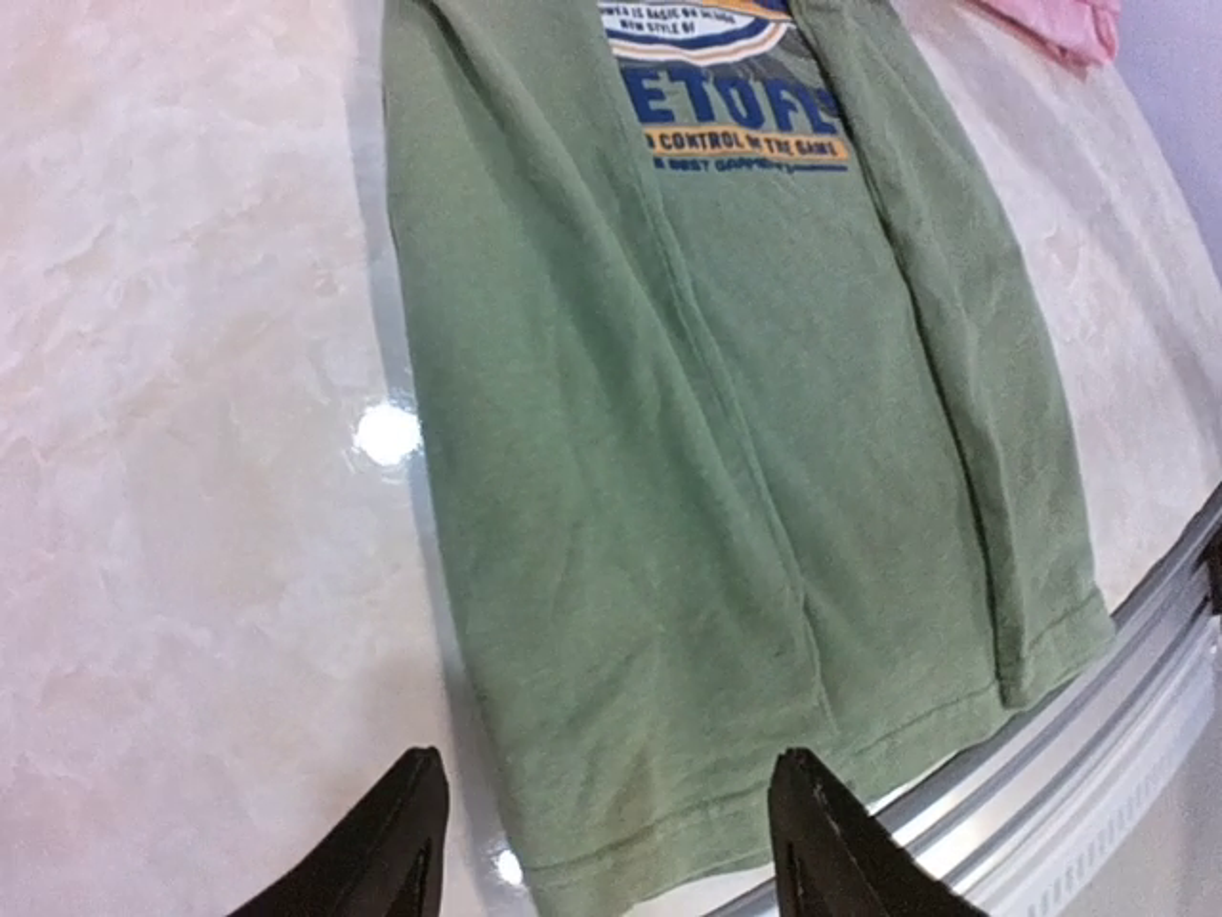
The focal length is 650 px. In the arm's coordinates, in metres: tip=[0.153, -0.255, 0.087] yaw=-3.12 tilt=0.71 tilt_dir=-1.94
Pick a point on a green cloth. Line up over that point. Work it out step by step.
Green cloth: at (749, 438)
Where the gripper would land: (523, 706)
Gap right in the picture: about 0.072 m
Gap up in the picture: about 0.077 m
Picture right, in the arm's axes = (cos(yaw), sin(yaw)) = (cos(-3.12), sin(-3.12)) = (-1.000, -0.022)
Picture up, in the arm's axes = (-sin(yaw), cos(yaw)) = (0.022, -1.000)
Move = gap right * picture right + gap up * picture up = 0.072 * (-1.000, -0.022) + 0.077 * (0.022, -1.000) = (-0.070, -0.079) m
New position = tip + move = (0.153, -0.255) + (-0.070, -0.079) = (0.083, -0.334) m
Distance to move = sqrt((-0.070)^2 + (-0.079)^2) = 0.106 m
Lined up to begin with (within 0.02 m)? 0.106 >= 0.02, so no
